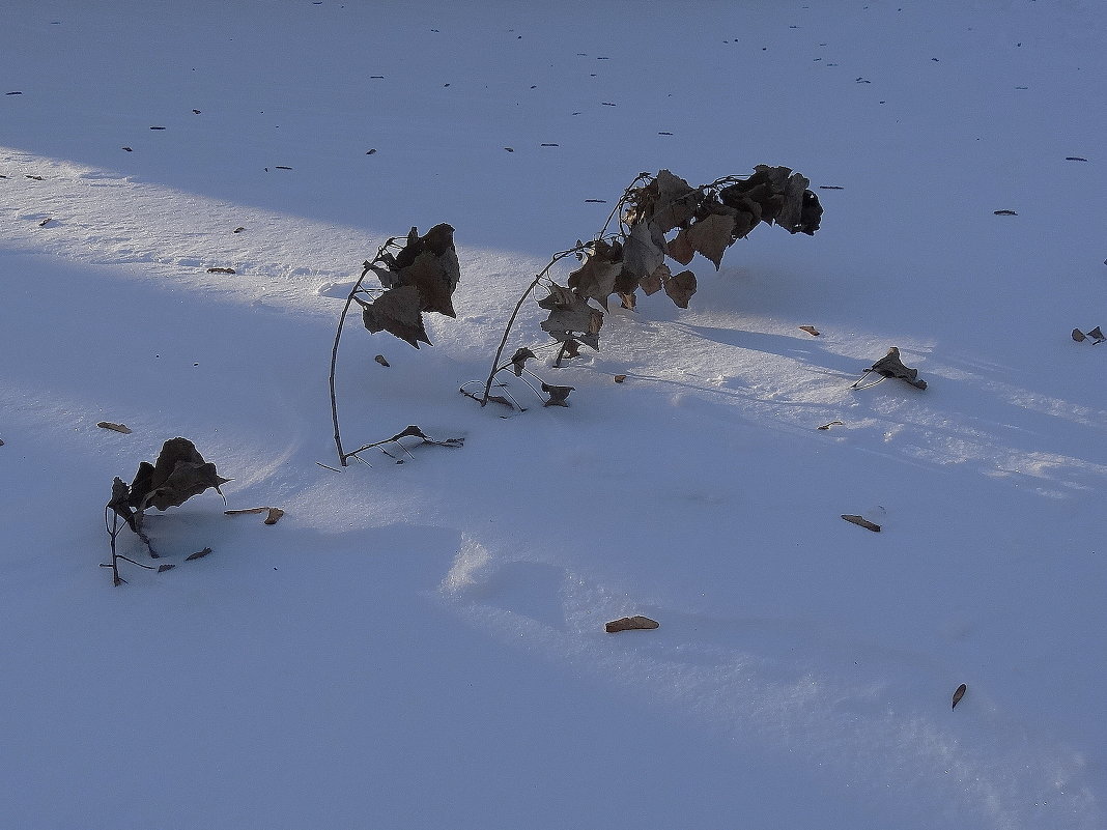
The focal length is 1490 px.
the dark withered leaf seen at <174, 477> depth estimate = 4.0 feet
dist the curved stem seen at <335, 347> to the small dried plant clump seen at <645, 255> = 1.0 feet
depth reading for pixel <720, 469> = 4.5 feet
